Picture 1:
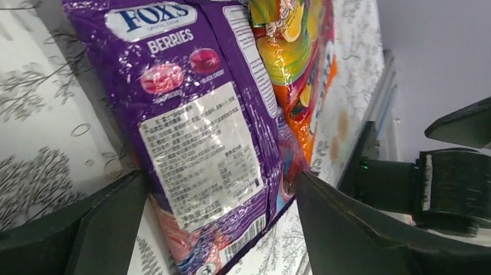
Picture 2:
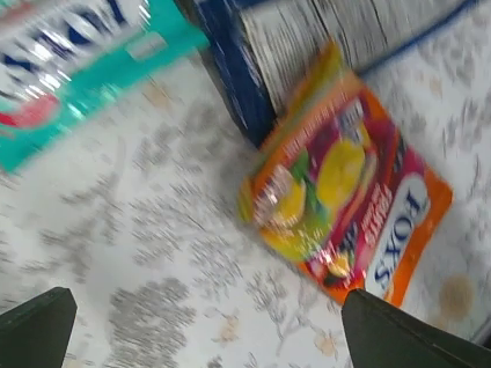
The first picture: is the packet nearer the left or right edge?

Left

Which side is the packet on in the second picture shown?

Right

